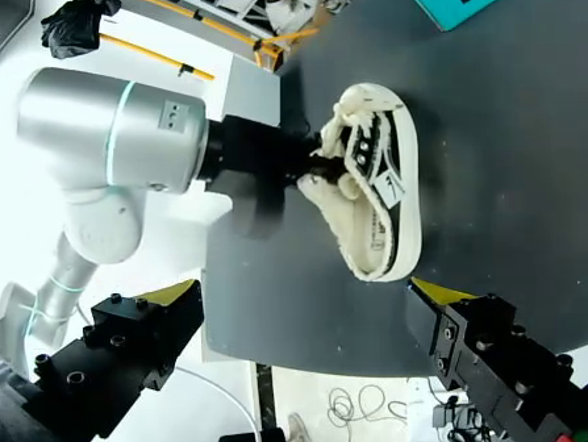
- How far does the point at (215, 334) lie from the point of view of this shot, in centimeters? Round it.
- Approximately 67 centimeters.
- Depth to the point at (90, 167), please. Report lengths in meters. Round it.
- Approximately 0.18 meters.
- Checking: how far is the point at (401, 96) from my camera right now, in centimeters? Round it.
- Approximately 33 centimeters.
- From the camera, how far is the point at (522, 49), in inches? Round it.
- Approximately 7 inches.
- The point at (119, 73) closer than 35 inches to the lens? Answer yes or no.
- No.
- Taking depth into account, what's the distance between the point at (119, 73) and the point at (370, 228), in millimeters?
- Approximately 1957 millimeters.
